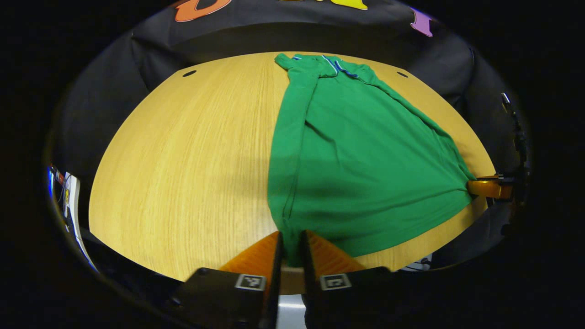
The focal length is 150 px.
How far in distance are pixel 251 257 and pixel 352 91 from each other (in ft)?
1.066

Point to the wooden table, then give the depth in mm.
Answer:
[192, 160], 152 mm

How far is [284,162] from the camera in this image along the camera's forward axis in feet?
0.512

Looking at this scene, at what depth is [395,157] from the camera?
0.170m

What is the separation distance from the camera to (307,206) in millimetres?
137

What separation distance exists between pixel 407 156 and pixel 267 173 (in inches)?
8.11

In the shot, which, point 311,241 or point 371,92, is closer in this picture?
point 311,241

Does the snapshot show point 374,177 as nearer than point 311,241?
No

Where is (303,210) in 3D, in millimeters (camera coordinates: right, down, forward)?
(11, 47, 135)

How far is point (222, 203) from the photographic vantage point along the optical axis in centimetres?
13.4

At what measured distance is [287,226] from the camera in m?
0.127

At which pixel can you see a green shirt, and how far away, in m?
(361, 164), 0.161 m

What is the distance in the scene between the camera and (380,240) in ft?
0.394

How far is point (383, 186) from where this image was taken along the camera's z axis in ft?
0.487

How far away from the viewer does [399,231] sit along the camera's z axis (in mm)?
122

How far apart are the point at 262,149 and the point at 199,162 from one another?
80mm

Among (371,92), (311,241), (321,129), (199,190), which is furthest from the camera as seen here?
(371,92)

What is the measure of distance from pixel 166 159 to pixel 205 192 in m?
0.096

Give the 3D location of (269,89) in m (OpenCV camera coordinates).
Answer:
(-0.038, -0.156, 0.223)
